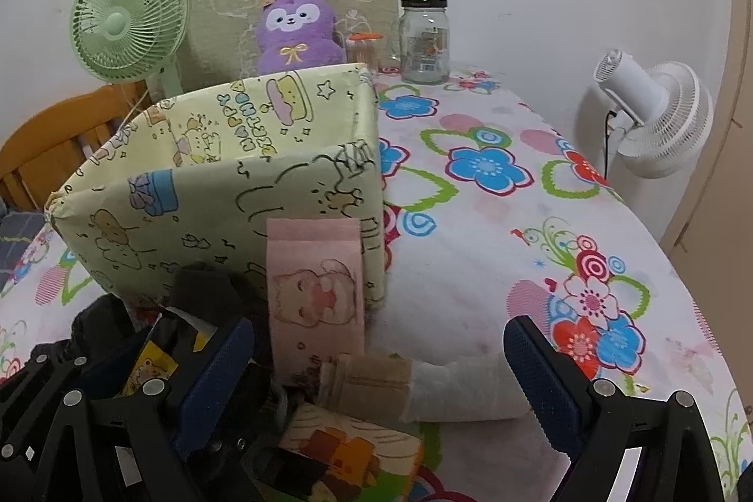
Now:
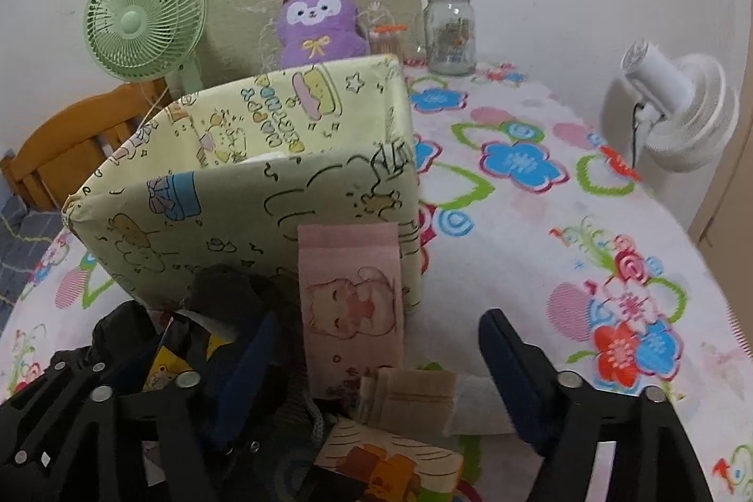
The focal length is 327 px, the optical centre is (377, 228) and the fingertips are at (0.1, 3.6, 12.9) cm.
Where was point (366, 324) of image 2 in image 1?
[328, 313]
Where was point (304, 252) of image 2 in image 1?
[272, 244]
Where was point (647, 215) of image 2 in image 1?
[611, 216]
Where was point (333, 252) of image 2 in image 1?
[298, 245]
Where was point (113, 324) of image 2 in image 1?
[91, 317]
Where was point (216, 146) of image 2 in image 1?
[192, 150]
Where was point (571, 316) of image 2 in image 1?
[530, 312]
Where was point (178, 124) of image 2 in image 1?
[156, 128]
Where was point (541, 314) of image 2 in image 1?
[501, 309]
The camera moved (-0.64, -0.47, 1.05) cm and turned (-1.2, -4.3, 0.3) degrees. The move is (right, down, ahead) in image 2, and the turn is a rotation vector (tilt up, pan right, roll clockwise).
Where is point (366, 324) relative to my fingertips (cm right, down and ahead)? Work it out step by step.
In image 1: (328, 313)
Lens distortion: small
Without the rotation = (328, 313) rotated by (1.2, 4.3, -0.3) degrees = (353, 305)
Shift in y = 305 − 324 = -19 px
Pixels from centre = 305 − 228 = 77 px
Depth = (focal length × move down − pixels from centre × move ahead) ÷ shift = (327 × (-0.47) − 77 × 1.05) ÷ (-19) = (-153.69 − 80.85) ÷ (-19) = -234.54 ÷ (-19) = 12.3 cm
Right of the camera = (x − centre x) × depth ÷ focal length = (366 − 377) × 12.3 ÷ 327 = -0.4 cm
Down from the camera = (y − centre y) × depth ÷ focal length = (324 − 228) × 12.3 ÷ 327 = 3.6 cm
From the fingertips = (right, down, depth) − fingertips = (-0.4, 3.6, 12.3) − (0.1, 3.6, 12.9) = (-0.5, 0.0, -0.6) cm
Is that point where the fingertips would close? yes
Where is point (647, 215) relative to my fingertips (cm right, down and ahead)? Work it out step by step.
In image 1: (611, 216)
Lens distortion: too large to triangulate
Estimated depth ≈ 19.9 cm
Right of the camera ≈ 22.1 cm
Down from the camera ≈ -1.1 cm
From the fingertips = (right, down, depth) − fingertips = (22.1, -1.1, 19.9) − (0.1, 3.6, 12.9) = (22.0, -4.7, 7.0) cm
Is that point where the fingertips would close? no
